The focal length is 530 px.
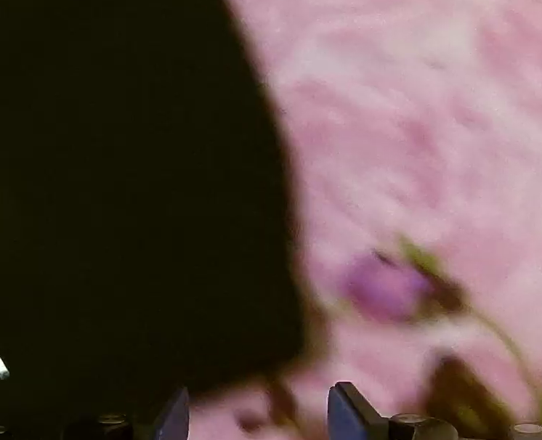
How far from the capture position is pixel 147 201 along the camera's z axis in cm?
25.6

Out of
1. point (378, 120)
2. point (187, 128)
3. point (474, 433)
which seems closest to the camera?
point (474, 433)

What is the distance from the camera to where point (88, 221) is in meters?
0.27

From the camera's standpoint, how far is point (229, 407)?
0.22 metres

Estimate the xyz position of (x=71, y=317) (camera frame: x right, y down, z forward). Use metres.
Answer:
(-0.103, 0.050, 0.264)

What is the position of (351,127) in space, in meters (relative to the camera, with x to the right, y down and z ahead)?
(0.034, -0.039, 0.224)

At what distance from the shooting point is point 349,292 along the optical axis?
0.691 ft

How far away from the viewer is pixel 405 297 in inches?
7.91

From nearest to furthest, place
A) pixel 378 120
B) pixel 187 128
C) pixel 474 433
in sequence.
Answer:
pixel 474 433
pixel 378 120
pixel 187 128

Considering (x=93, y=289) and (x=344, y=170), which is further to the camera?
(x=93, y=289)

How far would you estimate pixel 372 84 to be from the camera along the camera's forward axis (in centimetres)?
22.4

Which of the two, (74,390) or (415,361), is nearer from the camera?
(415,361)

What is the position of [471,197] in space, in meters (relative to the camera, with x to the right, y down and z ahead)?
(0.077, -0.009, 0.197)

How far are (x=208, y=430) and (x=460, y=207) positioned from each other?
142mm

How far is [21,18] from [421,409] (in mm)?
331

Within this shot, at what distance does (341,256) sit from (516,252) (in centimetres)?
6.9

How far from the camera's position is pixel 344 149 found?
0.731 ft

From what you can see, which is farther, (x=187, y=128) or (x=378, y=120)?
(x=187, y=128)

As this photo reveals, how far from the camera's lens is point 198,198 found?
0.810ft

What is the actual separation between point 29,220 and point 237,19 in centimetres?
15.8

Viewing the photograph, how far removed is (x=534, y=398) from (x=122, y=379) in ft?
0.60

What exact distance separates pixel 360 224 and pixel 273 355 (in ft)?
0.21

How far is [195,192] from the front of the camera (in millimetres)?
248
